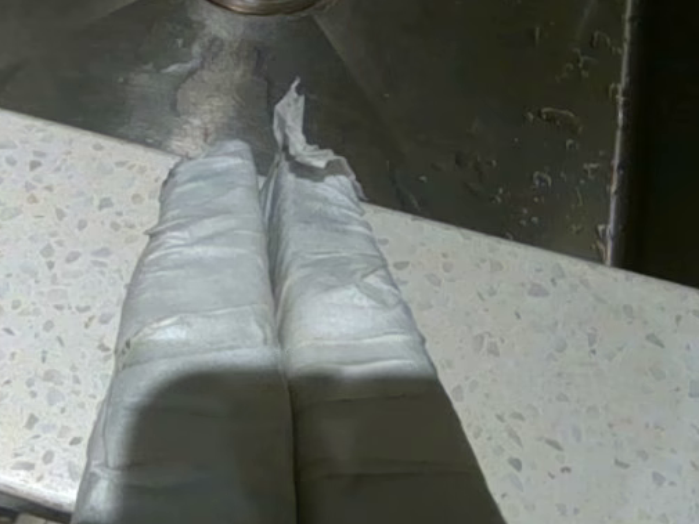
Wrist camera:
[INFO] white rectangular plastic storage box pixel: White rectangular plastic storage box not visible.
